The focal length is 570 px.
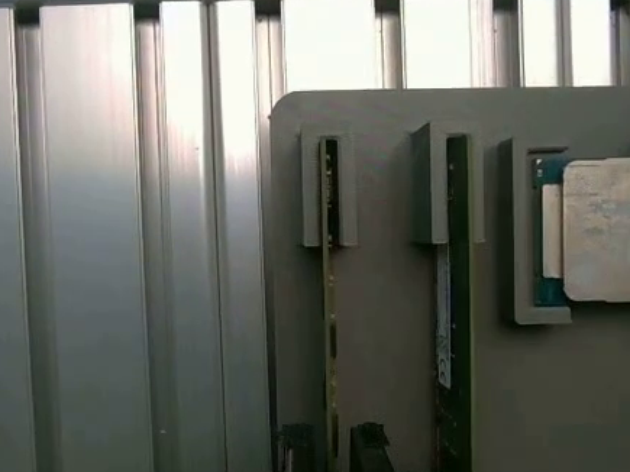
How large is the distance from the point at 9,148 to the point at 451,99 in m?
0.146

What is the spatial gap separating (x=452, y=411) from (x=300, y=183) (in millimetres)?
85

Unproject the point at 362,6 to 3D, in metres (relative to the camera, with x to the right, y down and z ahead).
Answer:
(0.016, -0.076, 0.191)

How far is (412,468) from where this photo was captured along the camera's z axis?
0.606 ft

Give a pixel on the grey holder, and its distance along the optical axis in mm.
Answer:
(396,369), 185 mm

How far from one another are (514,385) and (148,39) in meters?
0.167

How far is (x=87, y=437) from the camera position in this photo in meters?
0.186

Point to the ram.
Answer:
(329, 310)

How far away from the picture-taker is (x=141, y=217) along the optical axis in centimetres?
18.8

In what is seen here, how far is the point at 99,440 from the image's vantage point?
0.187 metres

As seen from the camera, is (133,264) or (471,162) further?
(133,264)

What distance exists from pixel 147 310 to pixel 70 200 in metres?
0.045

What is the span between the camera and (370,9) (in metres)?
0.191

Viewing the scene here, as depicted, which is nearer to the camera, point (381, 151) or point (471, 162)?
point (471, 162)

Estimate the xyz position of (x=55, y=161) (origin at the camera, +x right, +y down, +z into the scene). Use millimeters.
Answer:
(-86, -25, 186)

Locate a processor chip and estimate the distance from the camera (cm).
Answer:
(626,233), 17.4 cm

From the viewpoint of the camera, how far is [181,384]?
0.618ft

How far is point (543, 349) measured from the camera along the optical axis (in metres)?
0.187

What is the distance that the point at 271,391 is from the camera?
18.9 centimetres
